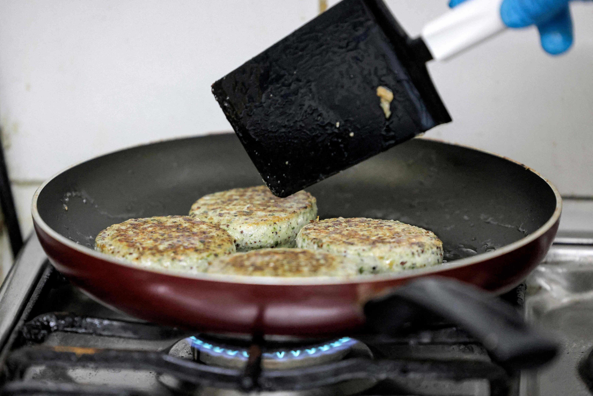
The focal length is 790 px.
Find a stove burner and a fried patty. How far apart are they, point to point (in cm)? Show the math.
Stove burner: pixel (272, 354), depth ≈ 39.5 cm
Fried patty: pixel (283, 263), depth ≈ 41.4 cm
Gap across the image ≈ 4.4 cm
Depth gap = 41.4 − 39.5 = 1.9 cm
Straight-line distance = √(gap across the image² + depth gap²) = √(4.4² + 1.9²) = 4.8 cm
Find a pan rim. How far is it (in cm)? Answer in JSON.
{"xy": [301, 281], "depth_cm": 35.3}
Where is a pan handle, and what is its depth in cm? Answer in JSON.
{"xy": [465, 314], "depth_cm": 32.0}
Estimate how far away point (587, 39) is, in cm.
55.9
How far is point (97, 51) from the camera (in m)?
0.601
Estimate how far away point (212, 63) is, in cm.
60.2
